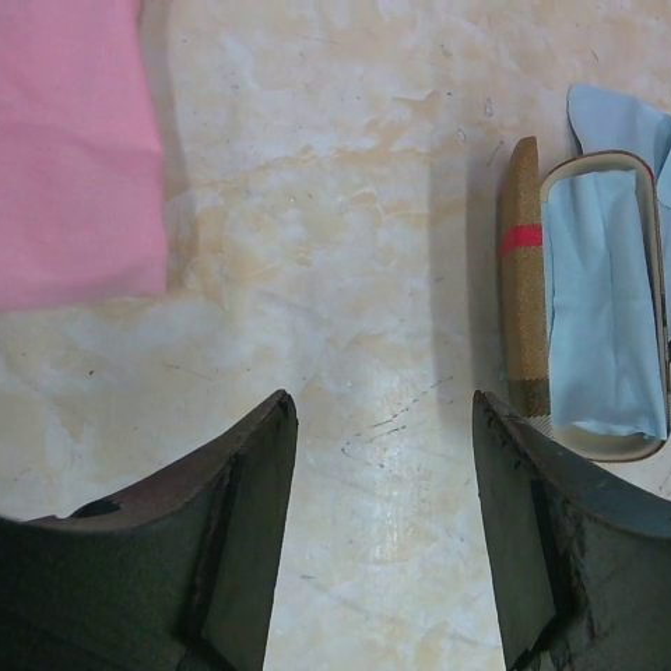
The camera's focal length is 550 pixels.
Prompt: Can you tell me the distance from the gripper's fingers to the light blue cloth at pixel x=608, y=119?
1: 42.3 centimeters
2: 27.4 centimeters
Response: 2

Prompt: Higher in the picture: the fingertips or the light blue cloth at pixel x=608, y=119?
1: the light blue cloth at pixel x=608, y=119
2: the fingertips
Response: 1

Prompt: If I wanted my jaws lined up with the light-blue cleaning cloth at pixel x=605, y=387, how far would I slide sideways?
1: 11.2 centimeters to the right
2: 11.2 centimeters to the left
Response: 1

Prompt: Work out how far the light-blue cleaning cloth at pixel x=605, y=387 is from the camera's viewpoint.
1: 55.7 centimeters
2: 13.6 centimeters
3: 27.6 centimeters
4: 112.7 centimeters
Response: 3

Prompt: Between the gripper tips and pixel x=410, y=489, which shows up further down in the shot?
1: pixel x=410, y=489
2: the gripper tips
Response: 1

